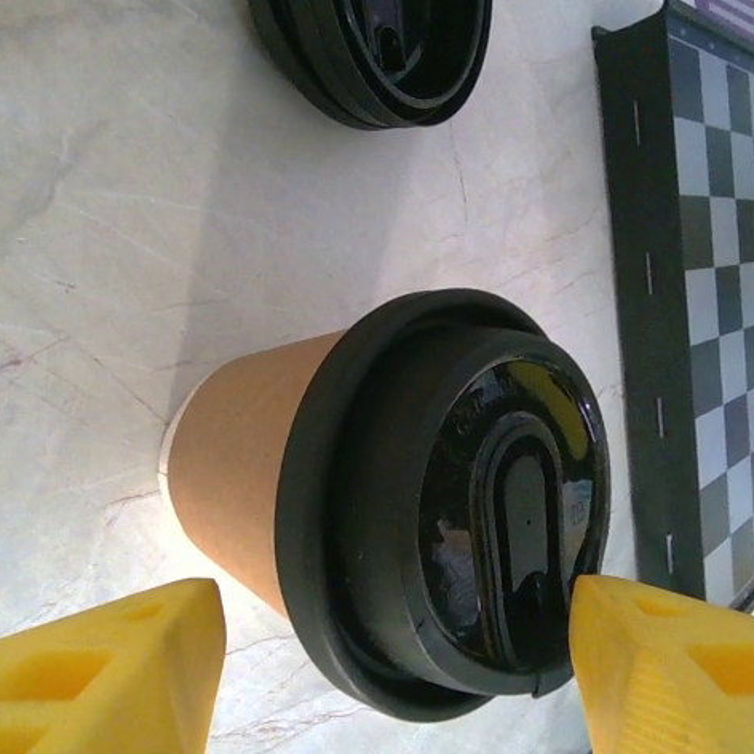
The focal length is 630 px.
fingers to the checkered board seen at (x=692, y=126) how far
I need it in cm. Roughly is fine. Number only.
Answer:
34
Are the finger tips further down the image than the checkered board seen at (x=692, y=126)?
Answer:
yes
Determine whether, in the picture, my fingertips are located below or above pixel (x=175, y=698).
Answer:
above
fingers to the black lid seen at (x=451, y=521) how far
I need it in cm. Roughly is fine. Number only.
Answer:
2
